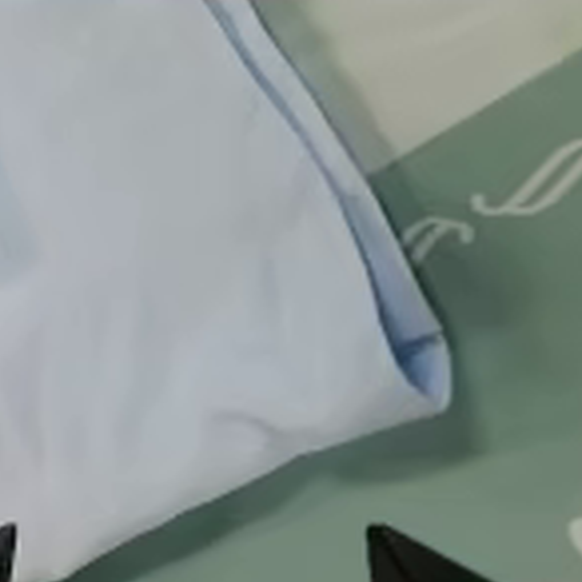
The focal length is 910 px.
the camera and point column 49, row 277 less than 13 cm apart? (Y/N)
N
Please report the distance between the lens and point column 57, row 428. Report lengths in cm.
approximately 30.9 cm
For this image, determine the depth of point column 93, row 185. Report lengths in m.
approximately 0.269 m
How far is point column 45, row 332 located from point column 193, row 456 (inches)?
approximately 2.8 in
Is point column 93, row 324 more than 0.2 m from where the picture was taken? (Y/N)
Y
